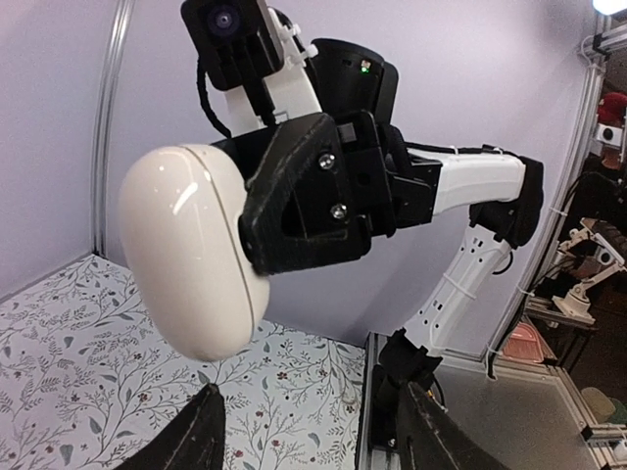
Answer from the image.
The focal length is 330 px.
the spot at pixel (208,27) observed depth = 12.5cm
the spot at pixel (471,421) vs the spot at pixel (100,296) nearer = the spot at pixel (471,421)
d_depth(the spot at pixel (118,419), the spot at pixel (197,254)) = 29.3cm
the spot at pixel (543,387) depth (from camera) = 60.0cm
